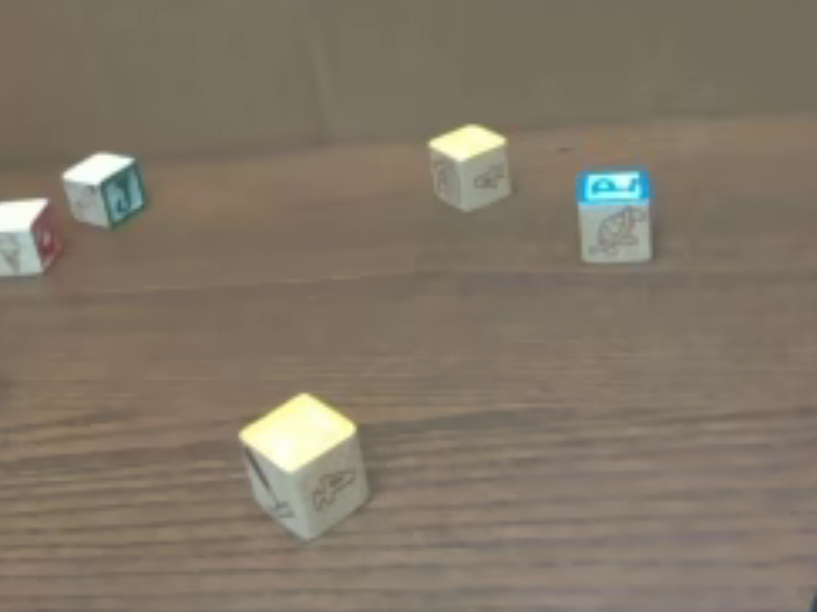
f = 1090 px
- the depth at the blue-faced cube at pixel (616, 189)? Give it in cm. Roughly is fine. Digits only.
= 47
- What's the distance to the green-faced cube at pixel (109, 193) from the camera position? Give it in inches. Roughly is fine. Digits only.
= 23
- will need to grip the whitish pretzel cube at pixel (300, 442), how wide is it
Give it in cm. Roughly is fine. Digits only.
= 4
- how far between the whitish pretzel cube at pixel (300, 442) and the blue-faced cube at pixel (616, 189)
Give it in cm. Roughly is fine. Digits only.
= 19
